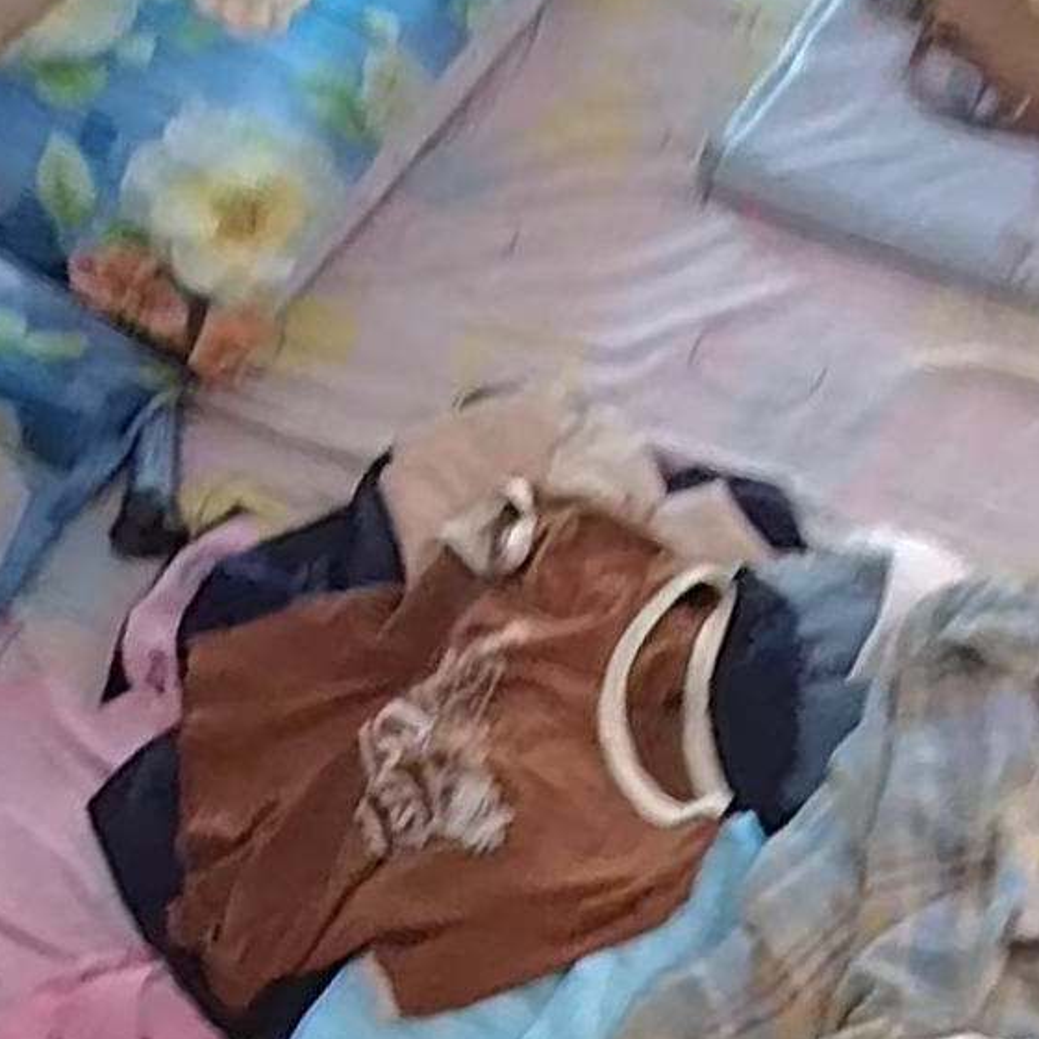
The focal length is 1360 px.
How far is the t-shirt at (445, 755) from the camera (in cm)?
93.0
